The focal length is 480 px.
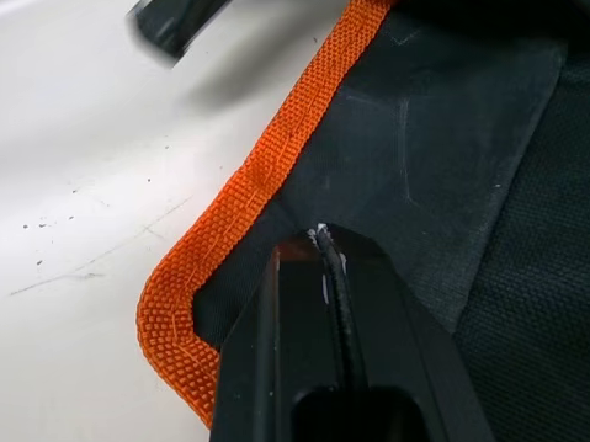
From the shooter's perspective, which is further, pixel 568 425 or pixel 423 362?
pixel 568 425

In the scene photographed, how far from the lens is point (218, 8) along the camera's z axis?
112 millimetres

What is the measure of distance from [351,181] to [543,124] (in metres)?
0.04

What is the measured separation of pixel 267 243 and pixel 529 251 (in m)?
0.05

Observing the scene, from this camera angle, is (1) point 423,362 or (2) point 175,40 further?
(2) point 175,40

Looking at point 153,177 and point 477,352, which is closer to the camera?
point 477,352

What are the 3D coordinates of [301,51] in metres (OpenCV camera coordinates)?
(0.002, -0.047, 0.133)

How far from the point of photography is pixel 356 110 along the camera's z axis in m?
0.12

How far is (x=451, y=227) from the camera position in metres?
0.10

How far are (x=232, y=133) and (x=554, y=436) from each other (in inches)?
3.63

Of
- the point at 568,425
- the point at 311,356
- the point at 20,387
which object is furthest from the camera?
the point at 20,387

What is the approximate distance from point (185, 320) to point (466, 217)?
0.06 metres

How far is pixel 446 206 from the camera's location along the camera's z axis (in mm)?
104

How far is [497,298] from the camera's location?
0.306 feet

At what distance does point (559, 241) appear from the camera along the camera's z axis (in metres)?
0.10

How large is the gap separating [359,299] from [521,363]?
0.130 ft

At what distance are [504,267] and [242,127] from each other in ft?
0.23

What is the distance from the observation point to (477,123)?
114 mm

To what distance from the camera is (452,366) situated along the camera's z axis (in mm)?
64

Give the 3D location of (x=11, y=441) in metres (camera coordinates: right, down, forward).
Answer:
(-0.059, 0.046, 0.100)

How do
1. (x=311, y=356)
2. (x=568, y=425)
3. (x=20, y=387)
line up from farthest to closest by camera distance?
(x=20, y=387), (x=568, y=425), (x=311, y=356)

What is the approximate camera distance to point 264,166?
116mm

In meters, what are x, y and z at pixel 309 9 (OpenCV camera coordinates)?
(0.004, -0.061, 0.139)
